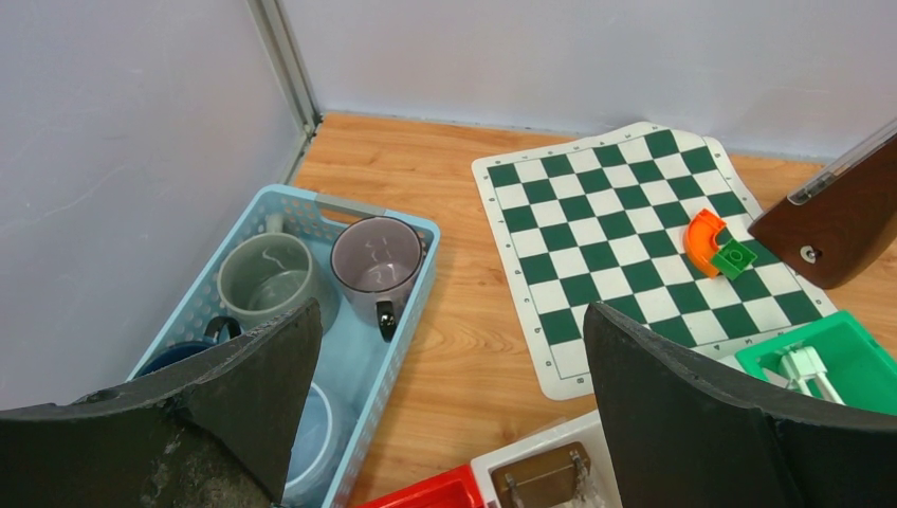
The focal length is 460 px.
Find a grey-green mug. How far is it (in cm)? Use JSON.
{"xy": [264, 279], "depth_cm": 48.4}
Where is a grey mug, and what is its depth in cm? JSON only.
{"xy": [377, 257], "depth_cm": 49.1}
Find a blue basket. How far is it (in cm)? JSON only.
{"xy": [413, 309], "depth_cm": 42.9}
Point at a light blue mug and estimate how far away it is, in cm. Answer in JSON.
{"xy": [308, 438], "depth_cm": 42.6}
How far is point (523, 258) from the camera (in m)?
0.537
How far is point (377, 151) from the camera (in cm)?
64.1
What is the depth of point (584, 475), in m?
0.353
